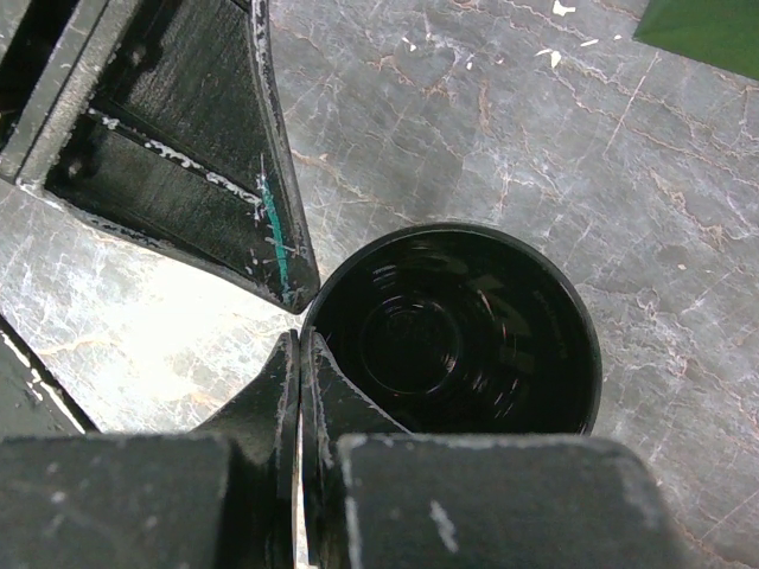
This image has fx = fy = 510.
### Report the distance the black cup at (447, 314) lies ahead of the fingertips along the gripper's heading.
55 mm

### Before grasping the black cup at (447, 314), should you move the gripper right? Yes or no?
yes

